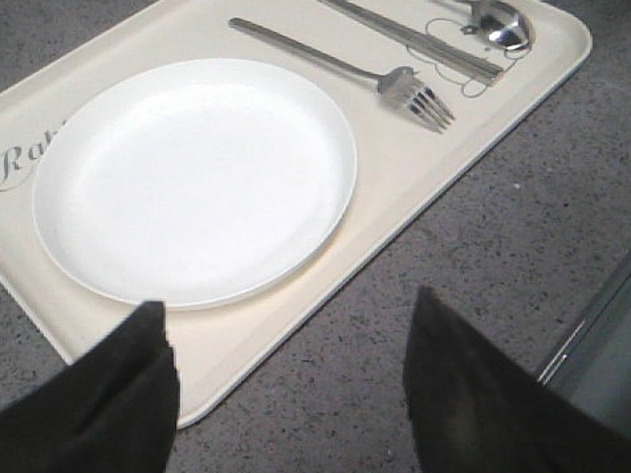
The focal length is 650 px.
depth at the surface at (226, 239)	0.355 m
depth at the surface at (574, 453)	0.074 m
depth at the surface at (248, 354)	0.316 m
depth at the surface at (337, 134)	0.381 m
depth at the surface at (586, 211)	0.356 m
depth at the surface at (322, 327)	0.325 m
